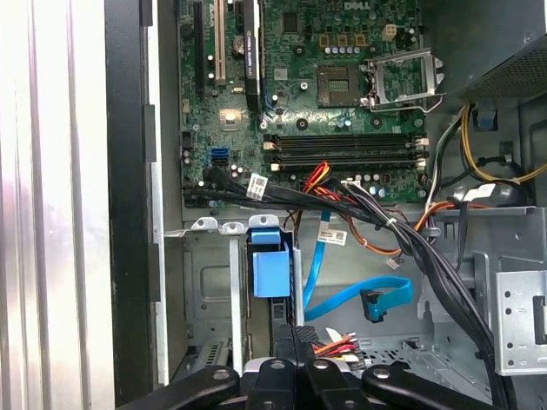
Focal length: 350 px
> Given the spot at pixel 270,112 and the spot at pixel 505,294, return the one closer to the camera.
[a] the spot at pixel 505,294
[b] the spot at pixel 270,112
[a]
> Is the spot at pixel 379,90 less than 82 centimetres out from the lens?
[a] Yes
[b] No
[a]
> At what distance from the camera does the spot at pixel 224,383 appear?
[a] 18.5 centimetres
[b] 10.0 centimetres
[b]
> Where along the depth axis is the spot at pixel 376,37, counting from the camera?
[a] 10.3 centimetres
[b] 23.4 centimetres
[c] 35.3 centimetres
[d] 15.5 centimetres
[c]
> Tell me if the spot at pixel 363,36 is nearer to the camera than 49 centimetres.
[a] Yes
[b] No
[a]
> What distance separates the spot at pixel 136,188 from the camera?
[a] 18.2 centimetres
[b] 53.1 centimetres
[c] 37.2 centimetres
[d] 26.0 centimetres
[a]
